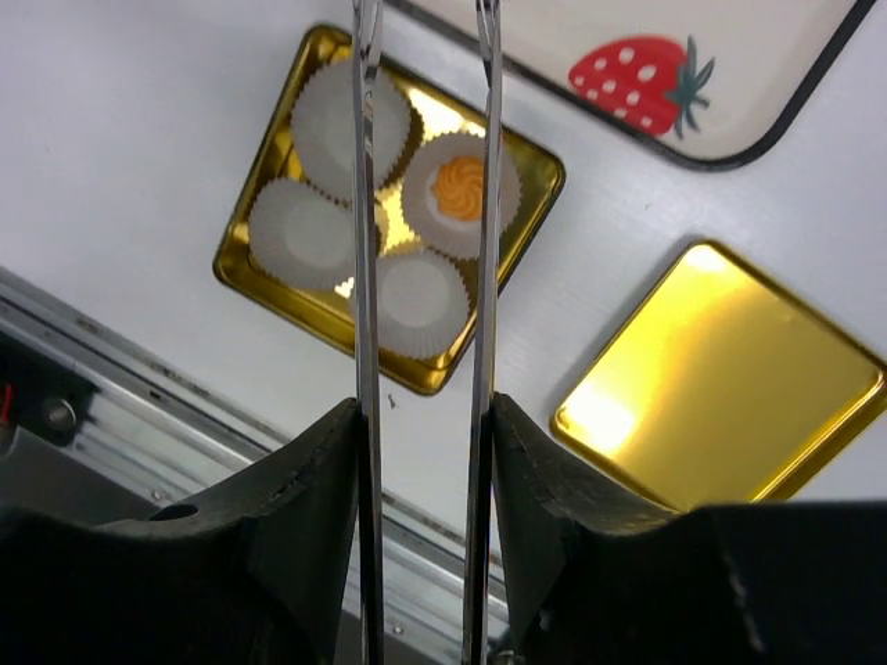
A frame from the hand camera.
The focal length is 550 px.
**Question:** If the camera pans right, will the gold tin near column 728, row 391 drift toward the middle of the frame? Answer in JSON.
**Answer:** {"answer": "yes"}

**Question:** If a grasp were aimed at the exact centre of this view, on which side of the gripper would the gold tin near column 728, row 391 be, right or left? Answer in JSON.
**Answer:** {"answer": "right"}

